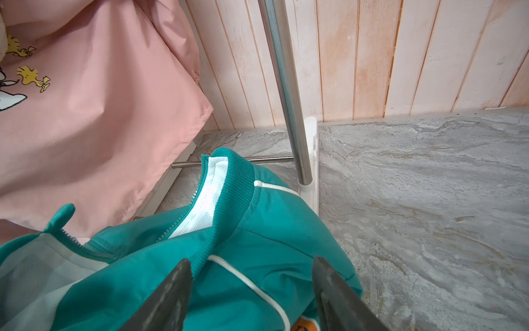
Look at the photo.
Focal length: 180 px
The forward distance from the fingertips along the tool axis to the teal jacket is five centimetres.
